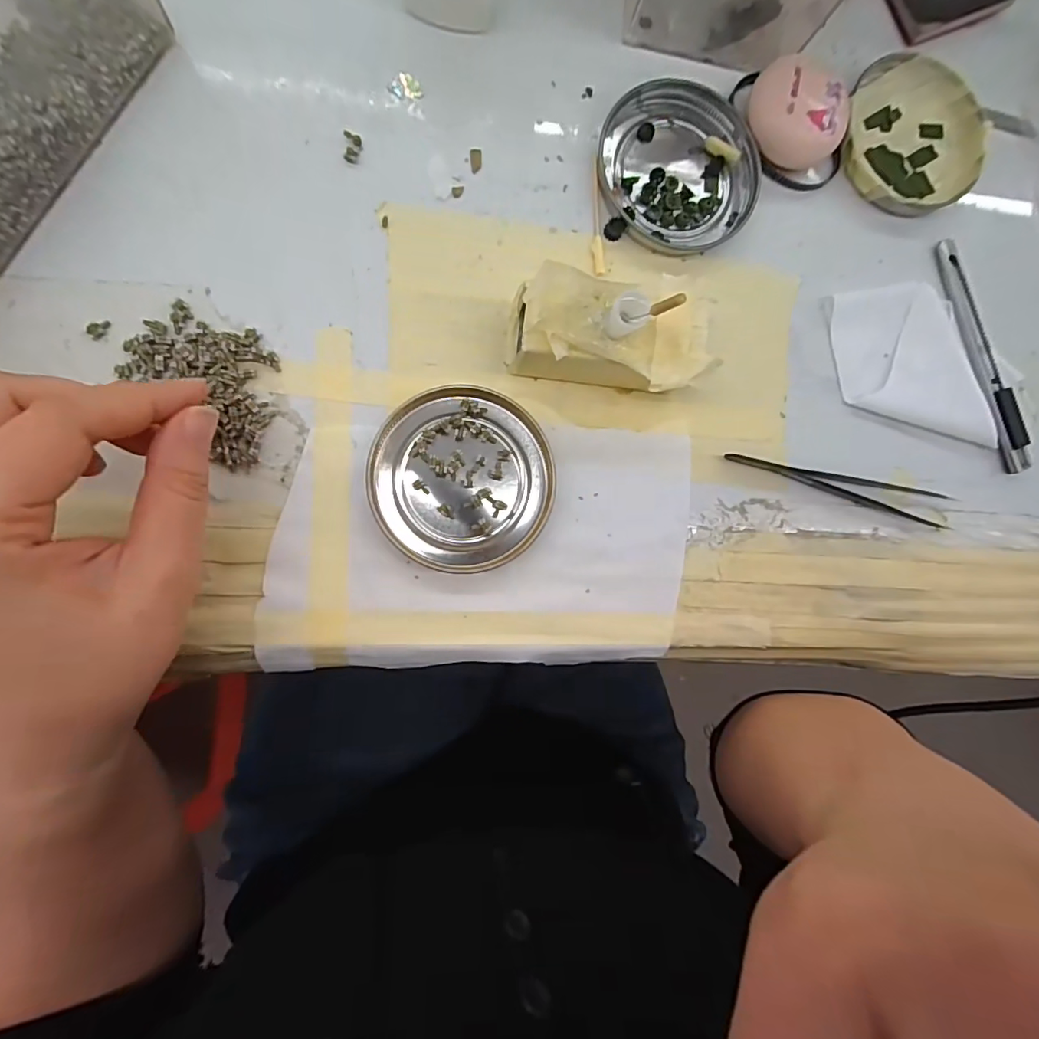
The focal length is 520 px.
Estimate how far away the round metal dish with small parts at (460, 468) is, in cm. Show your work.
Edge pixels: (366, 478), (555, 478)
Physical span across the line of sight ≈ 8.3 cm
Span in pixels = 555 - 366 = 189 px
Depth = focal length · physical span / span in pixels = 520 · 8.3 / 189 = 22.8 cm
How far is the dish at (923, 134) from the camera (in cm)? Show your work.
Edge pixels: (912, 52), (912, 217)
Physical span across the line of sight ≈ 8.5 cm
Span in pixels = 217 - 52 = 165 px
Depth = focal length · physical span / span in pixels = 520 · 8.5 / 165 = 26.8 cm
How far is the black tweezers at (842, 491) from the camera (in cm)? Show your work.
Edge pixels: (725, 460), (945, 526)
Physical span across the line of sight ≈ 11.5 cm
Span in pixels = √((945 - 725)² + (526 - 460)²) = 230 px
Depth = focal length · physical span / span in pixels = 520 · 11.5 / 230 = 26.0 cm
